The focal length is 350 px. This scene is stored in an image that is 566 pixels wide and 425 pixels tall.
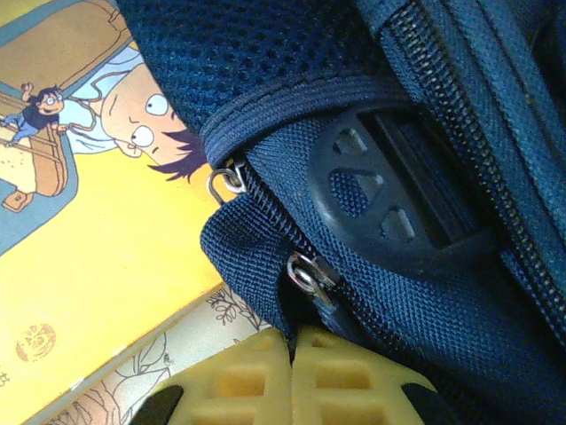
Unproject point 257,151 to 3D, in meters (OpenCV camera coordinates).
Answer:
(-0.005, -0.012, 0.068)

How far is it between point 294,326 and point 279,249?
0.076ft

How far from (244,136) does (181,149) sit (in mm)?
46

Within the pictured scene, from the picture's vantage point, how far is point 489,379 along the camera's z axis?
0.214 feet

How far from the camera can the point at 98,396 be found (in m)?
0.10

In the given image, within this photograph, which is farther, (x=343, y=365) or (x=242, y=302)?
(x=242, y=302)

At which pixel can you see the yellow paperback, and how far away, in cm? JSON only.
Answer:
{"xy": [89, 256], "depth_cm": 9.2}

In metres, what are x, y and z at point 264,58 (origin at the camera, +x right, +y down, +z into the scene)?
(-0.003, -0.029, 0.065)

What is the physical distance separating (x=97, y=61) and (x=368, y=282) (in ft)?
0.36

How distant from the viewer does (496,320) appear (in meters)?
0.06

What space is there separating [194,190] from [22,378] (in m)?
0.06

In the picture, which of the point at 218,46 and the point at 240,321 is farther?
the point at 240,321

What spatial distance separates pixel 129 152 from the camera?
10.3cm

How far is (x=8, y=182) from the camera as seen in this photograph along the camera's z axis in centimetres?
9.7

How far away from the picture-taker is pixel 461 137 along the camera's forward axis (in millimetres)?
63

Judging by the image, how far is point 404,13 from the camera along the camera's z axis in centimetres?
6.2

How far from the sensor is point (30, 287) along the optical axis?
0.290 ft

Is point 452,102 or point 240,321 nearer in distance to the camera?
point 452,102

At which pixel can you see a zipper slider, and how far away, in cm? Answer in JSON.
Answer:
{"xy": [311, 277], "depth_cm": 7.4}

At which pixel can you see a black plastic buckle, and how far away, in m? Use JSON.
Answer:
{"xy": [389, 189], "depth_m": 0.062}
